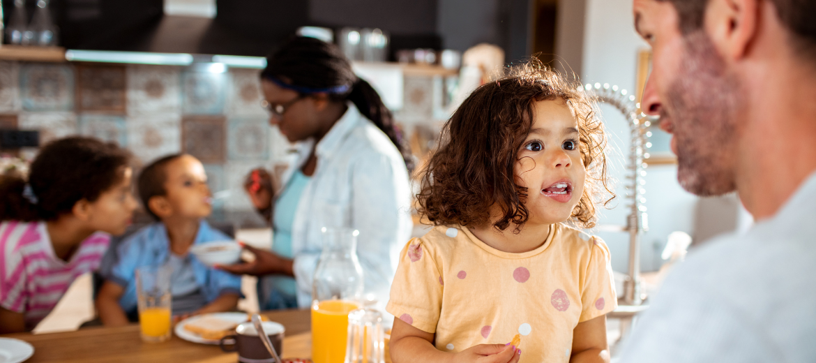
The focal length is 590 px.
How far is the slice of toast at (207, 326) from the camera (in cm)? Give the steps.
Edge pixels: (184, 324), (234, 330)
Actual size ≈ 9.8 cm
Apparent size = √((234 − 184)² + (330 − 324)²) = 50 px
Distance from the camera = focal length × actual size / apparent size = 590 × 9.8 / 50 = 115.6 cm
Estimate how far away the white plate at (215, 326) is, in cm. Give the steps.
Edge pixels: (176, 324), (246, 320)
Actual size ≈ 14.1 cm
Apparent size = √((246 − 176)² + (324 − 320)²) = 70 px
Distance from the camera = focal length × actual size / apparent size = 590 × 14.1 / 70 = 118.8 cm
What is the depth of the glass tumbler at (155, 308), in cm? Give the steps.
Edge pixels: (152, 268), (158, 342)
Actual size ≈ 14.4 cm
Apparent size = √((158 − 152)² + (342 − 268)²) = 74 px
Distance from the camera = focal length × actual size / apparent size = 590 × 14.4 / 74 = 114.8 cm
